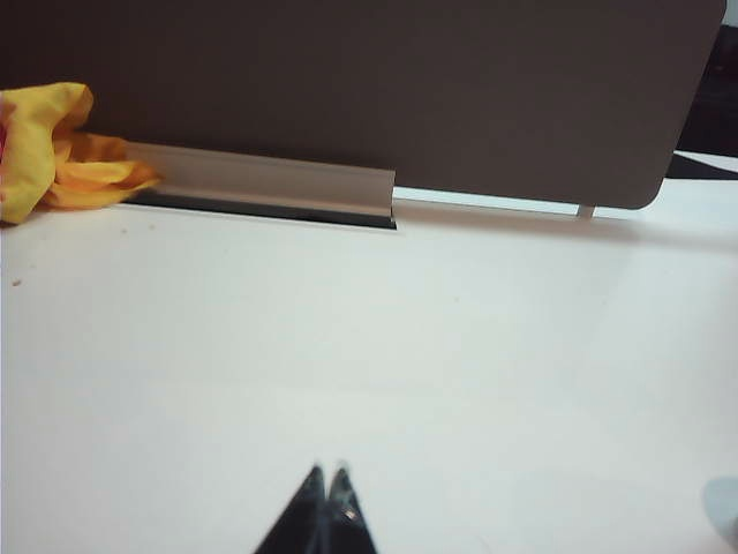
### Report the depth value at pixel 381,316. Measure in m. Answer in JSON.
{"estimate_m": 0.480}

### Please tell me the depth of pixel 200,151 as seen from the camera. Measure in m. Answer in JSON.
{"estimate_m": 0.710}

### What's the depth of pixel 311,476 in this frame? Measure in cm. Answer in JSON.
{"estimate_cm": 30.6}

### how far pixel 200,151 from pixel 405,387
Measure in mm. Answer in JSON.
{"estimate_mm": 483}

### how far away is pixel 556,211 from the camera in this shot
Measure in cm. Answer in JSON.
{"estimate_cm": 84.5}

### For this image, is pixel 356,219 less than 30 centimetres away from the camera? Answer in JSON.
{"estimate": false}

